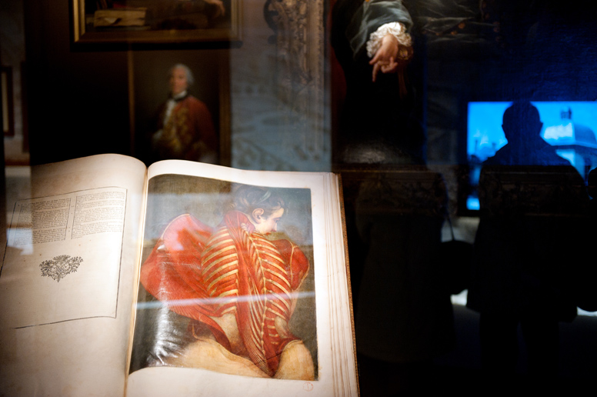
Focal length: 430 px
How wide does the framed portrait painting at column 181, row 105 measure? Round it. Answer: around 0.6 metres
